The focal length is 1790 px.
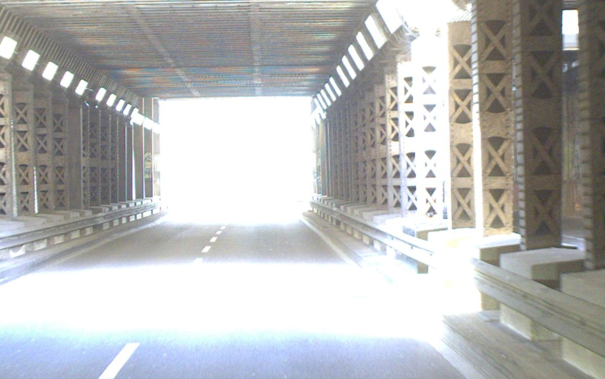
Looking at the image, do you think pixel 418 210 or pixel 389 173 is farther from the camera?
pixel 389 173

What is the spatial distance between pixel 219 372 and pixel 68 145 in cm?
2817

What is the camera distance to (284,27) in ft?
124

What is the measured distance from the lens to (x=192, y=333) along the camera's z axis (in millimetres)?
18145

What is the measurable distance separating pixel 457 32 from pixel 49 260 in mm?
11198

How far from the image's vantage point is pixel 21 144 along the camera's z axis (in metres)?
35.1

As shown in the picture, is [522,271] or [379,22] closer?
[522,271]

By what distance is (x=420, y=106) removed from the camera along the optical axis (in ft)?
104

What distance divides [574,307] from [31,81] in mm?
24446

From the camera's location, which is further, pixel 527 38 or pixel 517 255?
pixel 527 38

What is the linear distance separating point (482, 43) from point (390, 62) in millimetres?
13770

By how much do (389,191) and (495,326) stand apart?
1011 inches

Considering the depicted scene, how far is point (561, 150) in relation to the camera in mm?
16969

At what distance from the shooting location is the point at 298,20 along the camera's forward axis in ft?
120

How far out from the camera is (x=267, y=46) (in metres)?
43.2

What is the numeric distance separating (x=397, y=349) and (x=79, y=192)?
29.9 metres

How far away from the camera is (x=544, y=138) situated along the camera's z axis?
670 inches

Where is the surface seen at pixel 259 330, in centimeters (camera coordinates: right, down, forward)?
(-45, 147, 1873)

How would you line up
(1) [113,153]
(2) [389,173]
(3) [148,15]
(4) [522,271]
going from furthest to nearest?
(1) [113,153], (2) [389,173], (3) [148,15], (4) [522,271]

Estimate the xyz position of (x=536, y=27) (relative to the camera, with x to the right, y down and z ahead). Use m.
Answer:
(2.22, -1.52, 16.95)

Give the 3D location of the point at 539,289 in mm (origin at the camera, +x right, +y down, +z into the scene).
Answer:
(1908, 799, 14383)

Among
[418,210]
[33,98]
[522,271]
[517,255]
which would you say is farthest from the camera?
[33,98]

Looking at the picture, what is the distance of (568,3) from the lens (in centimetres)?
1702
